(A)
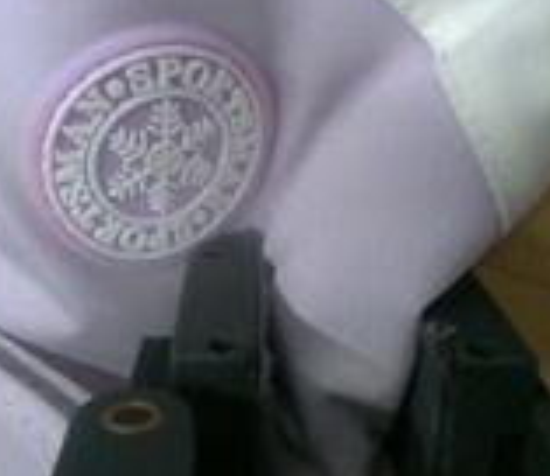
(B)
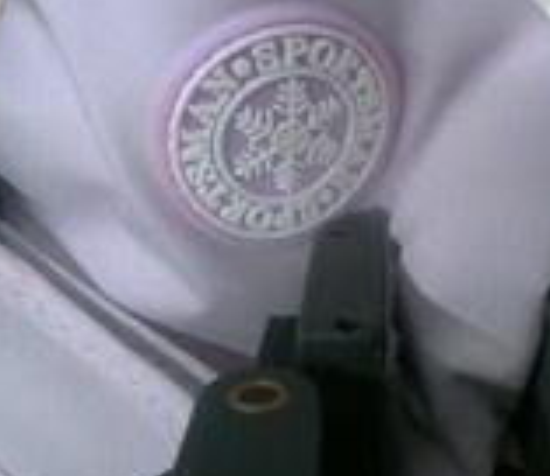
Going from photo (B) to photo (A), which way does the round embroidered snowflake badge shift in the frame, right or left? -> left
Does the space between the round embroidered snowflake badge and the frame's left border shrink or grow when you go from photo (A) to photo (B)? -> grow
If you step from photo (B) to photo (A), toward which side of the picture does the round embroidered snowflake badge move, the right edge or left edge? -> left edge
